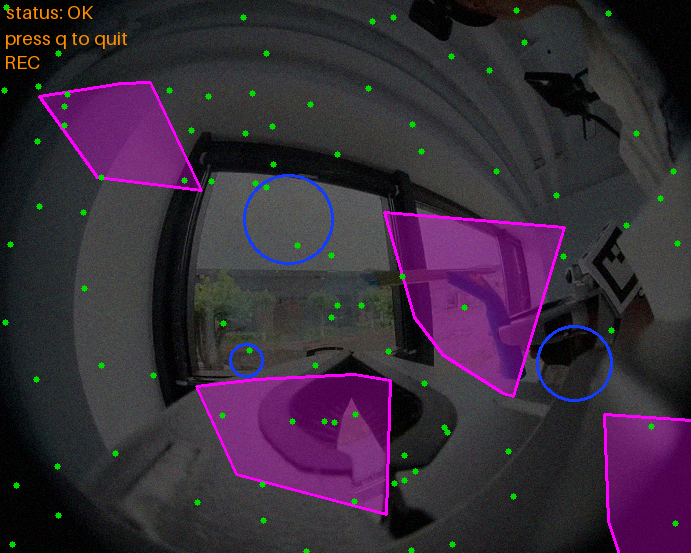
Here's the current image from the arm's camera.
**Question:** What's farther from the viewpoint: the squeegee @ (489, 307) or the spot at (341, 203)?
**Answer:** spot at (341, 203)

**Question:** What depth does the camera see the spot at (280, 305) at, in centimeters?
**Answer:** 55.0

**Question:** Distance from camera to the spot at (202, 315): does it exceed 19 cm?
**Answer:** yes

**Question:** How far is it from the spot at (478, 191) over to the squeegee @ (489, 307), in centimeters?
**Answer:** 116.0

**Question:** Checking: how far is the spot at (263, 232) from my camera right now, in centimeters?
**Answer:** 56.3

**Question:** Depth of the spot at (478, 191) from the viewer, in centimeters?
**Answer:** 86.7

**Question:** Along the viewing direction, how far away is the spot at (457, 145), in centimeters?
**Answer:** 58.7

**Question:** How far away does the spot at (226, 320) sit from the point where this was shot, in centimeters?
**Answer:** 46.6

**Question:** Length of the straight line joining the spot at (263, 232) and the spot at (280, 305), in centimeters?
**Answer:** 27.6

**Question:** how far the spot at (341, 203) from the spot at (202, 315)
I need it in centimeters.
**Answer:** 71.0

